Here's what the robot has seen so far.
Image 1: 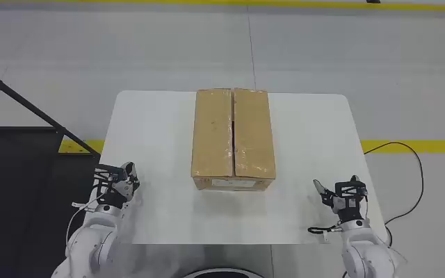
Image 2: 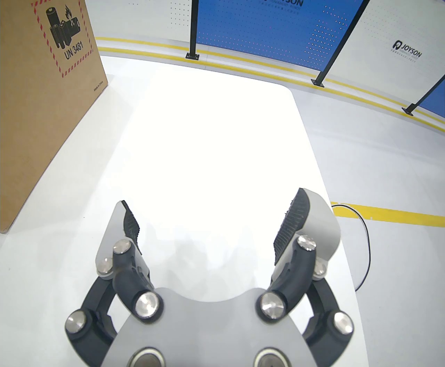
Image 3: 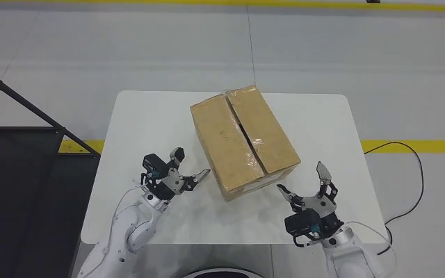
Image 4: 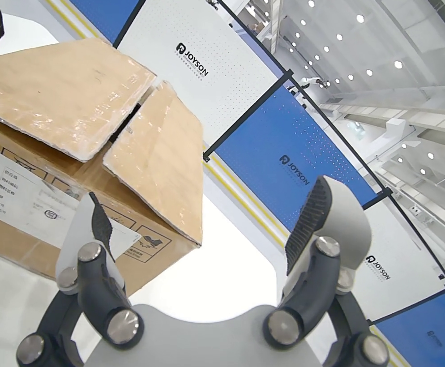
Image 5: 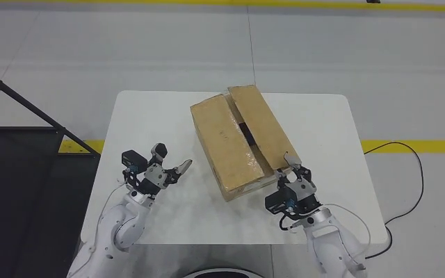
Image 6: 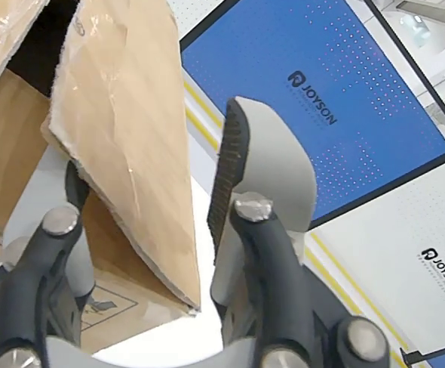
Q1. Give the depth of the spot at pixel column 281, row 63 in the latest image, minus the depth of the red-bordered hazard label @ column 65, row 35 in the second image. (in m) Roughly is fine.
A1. 1.91 meters

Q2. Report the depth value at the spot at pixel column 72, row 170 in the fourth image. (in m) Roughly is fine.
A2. approx. 0.16 meters

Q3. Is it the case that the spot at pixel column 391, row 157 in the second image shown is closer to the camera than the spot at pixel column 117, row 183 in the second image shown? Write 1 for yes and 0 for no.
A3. 0

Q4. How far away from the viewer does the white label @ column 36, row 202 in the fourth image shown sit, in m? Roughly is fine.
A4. approx. 0.17 meters

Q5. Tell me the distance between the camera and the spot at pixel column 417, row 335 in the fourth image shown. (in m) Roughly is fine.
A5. approx. 2.47 meters

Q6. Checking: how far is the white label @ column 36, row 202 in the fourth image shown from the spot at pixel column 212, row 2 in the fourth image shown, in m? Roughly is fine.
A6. approx. 2.33 meters

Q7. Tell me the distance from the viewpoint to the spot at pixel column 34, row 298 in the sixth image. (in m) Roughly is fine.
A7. approx. 0.07 meters

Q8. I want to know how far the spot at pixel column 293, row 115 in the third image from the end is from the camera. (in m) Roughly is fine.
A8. approx. 2.05 meters

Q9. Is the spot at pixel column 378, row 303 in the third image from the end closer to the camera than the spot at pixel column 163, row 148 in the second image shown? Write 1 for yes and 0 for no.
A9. 0

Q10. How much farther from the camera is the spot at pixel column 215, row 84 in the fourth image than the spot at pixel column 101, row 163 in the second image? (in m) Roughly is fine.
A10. 1.84 meters

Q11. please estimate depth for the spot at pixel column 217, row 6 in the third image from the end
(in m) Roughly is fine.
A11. approx. 1.83 meters

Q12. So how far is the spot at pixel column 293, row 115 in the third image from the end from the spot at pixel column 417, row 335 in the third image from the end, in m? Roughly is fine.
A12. approx. 2.87 meters

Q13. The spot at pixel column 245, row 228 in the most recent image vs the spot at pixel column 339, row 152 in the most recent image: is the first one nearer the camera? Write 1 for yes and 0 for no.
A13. 1

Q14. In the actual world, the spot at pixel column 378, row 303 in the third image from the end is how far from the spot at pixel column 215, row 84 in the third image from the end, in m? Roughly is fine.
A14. approx. 2.95 meters

